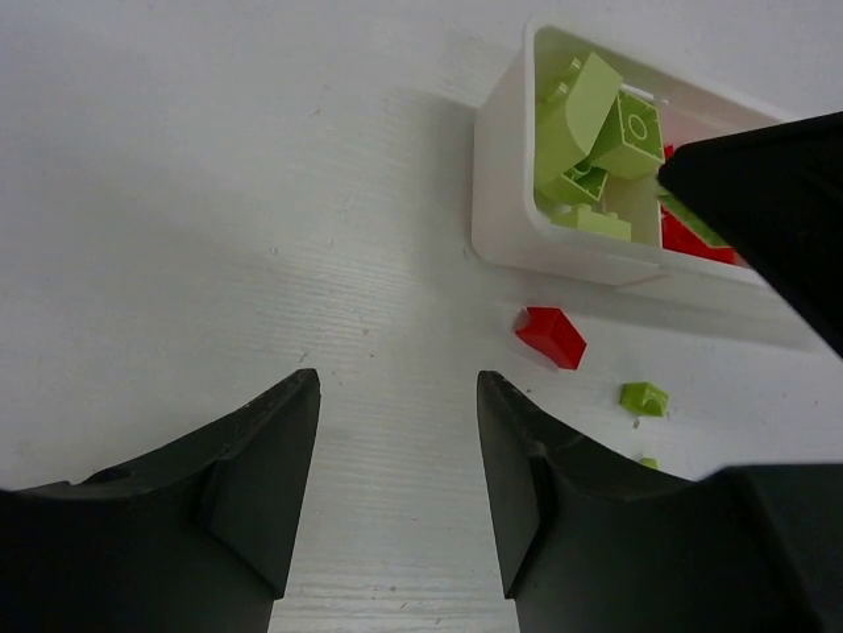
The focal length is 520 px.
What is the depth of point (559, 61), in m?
0.22
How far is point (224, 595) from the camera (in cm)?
8.0
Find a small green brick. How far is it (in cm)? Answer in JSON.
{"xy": [642, 396], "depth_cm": 26.2}
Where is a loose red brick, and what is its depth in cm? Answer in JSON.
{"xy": [552, 334], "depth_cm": 23.9}
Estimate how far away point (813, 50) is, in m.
0.40
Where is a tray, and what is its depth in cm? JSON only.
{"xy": [499, 172], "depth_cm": 21.5}
